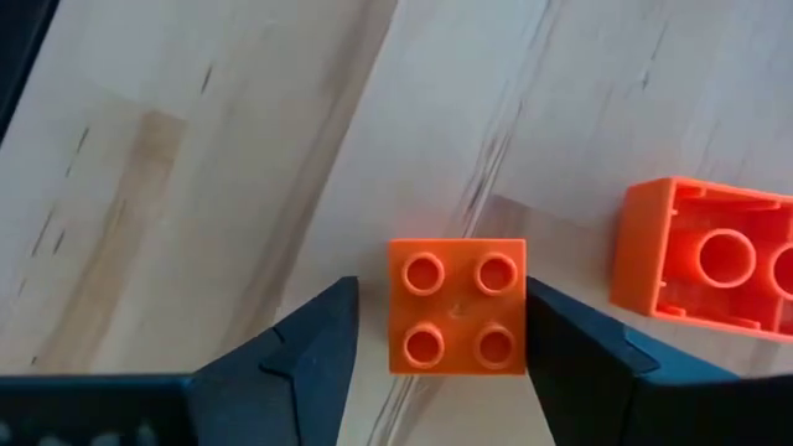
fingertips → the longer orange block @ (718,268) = 0.064 m
